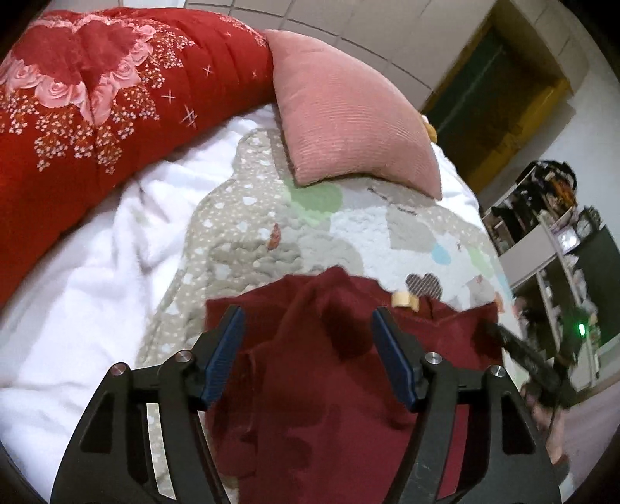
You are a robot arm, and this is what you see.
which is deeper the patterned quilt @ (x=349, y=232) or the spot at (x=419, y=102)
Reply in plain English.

I'd go with the spot at (x=419, y=102).

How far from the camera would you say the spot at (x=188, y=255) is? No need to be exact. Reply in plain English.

Depth: 8 inches.

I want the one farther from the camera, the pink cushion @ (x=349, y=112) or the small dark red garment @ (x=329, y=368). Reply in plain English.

The farther one is the pink cushion.

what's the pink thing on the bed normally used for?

resting your head on

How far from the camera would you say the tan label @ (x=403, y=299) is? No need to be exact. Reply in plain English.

Maybe 11 inches.

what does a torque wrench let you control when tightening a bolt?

it lets you control how much turning force goes into the bolt.

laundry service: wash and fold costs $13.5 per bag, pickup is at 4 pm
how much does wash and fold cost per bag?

it costs $13.5 per bag.

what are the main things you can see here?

bedding, a pillow, a garment, shelves, gripper jaws

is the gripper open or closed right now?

it's open, with a wide gap between the jaws.

